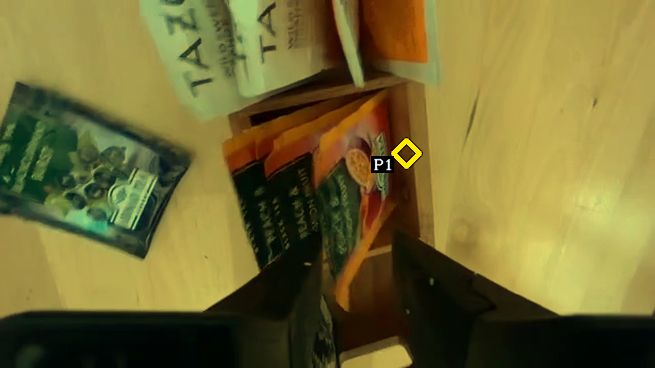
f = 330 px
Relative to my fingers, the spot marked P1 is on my right.
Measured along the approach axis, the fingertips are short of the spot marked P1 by 4.1 centimetres.
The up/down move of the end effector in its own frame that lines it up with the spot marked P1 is 2.0 centimetres up.
